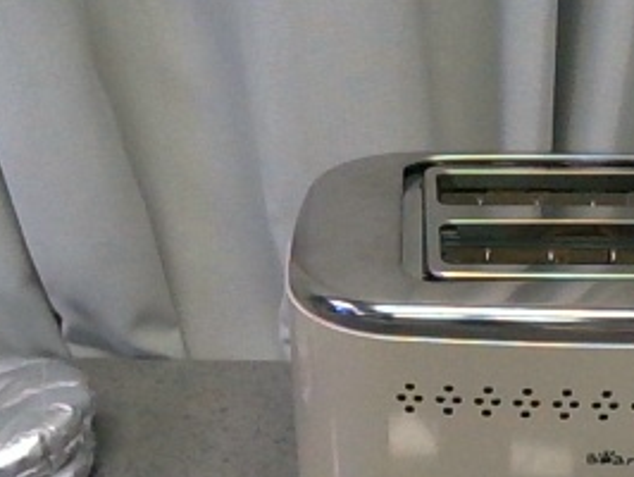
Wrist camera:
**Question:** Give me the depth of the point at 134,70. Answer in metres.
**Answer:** 0.568 metres

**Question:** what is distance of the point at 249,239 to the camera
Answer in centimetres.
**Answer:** 60.0 centimetres

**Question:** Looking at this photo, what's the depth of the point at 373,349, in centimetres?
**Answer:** 32.5 centimetres

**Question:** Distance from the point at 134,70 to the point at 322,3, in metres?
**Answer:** 0.123 metres

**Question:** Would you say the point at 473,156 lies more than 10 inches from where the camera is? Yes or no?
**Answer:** yes

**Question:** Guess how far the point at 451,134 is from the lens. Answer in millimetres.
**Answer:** 582 millimetres

